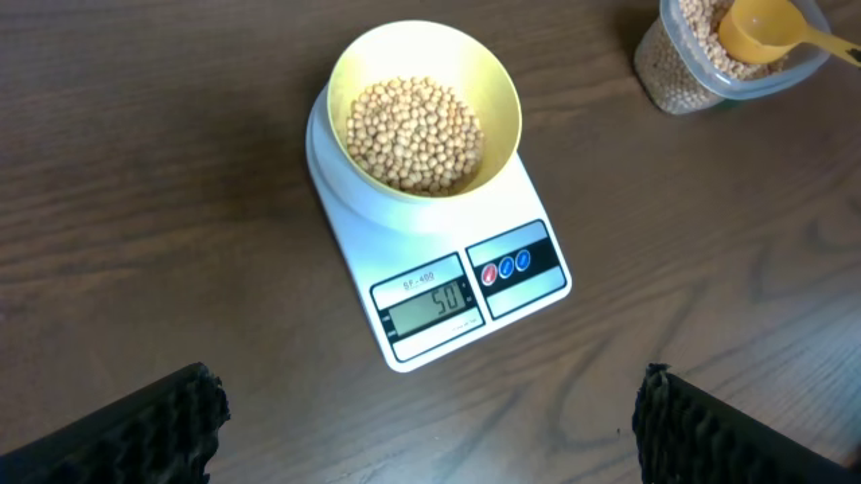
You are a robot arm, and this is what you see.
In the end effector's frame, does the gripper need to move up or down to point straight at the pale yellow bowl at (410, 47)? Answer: Up.
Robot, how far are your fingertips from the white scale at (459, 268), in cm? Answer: 21.4 centimetres.
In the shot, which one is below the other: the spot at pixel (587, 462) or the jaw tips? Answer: The spot at pixel (587, 462).
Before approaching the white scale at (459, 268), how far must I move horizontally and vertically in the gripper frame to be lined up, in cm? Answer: Right 1.8 centimetres and down 7.9 centimetres.
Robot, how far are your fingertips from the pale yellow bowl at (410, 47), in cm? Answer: 25.2 centimetres.
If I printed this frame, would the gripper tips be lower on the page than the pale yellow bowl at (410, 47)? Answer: Yes.
